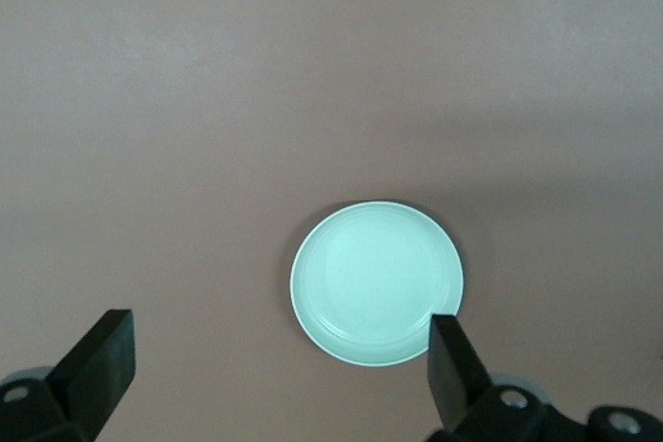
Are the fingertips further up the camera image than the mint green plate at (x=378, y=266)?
No.
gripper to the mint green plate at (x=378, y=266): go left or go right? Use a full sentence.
The lateral correction needed for the mint green plate at (x=378, y=266) is to the right.
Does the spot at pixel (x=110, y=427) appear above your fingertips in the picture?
No.
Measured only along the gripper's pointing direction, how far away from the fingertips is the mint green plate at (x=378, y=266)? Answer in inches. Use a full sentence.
Looking down the gripper's axis, the fingertips are behind the mint green plate at (x=378, y=266) by 16.7 inches.
